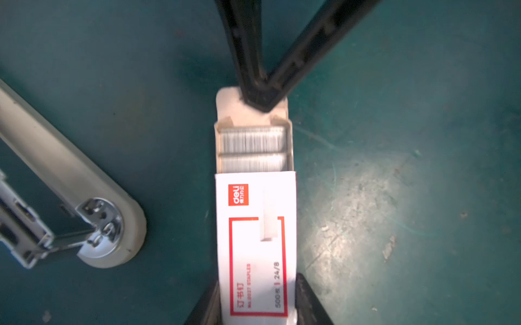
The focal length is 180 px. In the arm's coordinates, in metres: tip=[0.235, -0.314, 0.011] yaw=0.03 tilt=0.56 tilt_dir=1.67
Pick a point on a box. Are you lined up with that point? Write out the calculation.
Box: at (255, 247)
Going straight down, the gripper lands at: (255, 277)
Offset right in the picture ≈ 0.001 m
Offset up in the picture ≈ 0.018 m
Picture right, in the arm's axes = (cos(yaw), sin(yaw)) = (cos(0.03), sin(0.03)) = (1.000, 0.030)
Picture up, in the arm's axes = (-sin(yaw), cos(yaw)) = (-0.030, 1.000)
Move = offset right · picture right + offset up · picture up = 0.001 · (1.000, 0.030) + 0.018 · (-0.030, 1.000) = (0.000, 0.018) m
New position = tip + move = (0.235, -0.314) + (0.000, 0.018) = (0.235, -0.296) m
Distance to move = √(0.000² + 0.018²) = 0.018 m
Lined up (within 0.02 m)? 0.018 < 0.02, so yes
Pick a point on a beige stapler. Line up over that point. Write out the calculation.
Beige stapler: at (70, 171)
Going straight down, the gripper lands at: (255, 277)
Offset right in the picture ≈ -0.098 m
Offset up in the picture ≈ 0.052 m
Picture right, in the arm's axes = (cos(yaw), sin(yaw)) = (cos(0.03), sin(0.03)) = (1.000, 0.030)
Picture up, in the arm's axes = (-sin(yaw), cos(yaw)) = (-0.030, 1.000)
Move = offset right · picture right + offset up · picture up = -0.098 · (1.000, 0.030) + 0.052 · (-0.030, 1.000) = (-0.100, 0.049) m
New position = tip + move = (0.235, -0.314) + (-0.100, 0.049) = (0.135, -0.265) m
Distance to move = √((-0.100)² + 0.049²) = 0.111 m
Lined up to begin with (within 0.02 m)? 0.111 ≥ 0.02, so no
